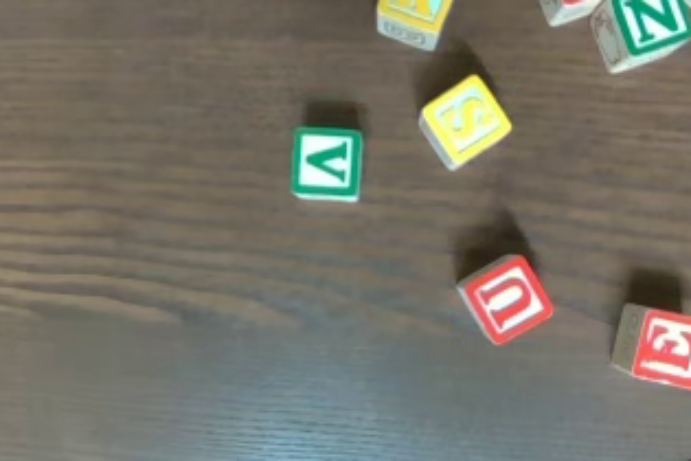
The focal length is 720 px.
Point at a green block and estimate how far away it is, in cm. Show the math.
Pixel: (330, 150)
Endpoints: (325, 197), (329, 130)
Size in pixels = sqrt((329 - 325)^2 + (197 - 130)^2) = 67 px
Real size ≈ 3.1 cm
Depth = focal length * real size / size in pixels = 720 * 3.1 / 67 = 33.3 cm
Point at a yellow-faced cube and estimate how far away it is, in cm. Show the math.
Pixel: (466, 126)
Endpoints: (431, 144), (495, 102)
Size in pixels = sqrt((495 - 431)^2 + (144 - 102)^2) = 77 px
Real size ≈ 3.4 cm
Depth = focal length * real size / size in pixels = 720 * 3.4 / 77 = 31.8 cm
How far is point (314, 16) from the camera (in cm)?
35.3
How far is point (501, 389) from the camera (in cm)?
34.4
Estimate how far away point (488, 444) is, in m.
0.34
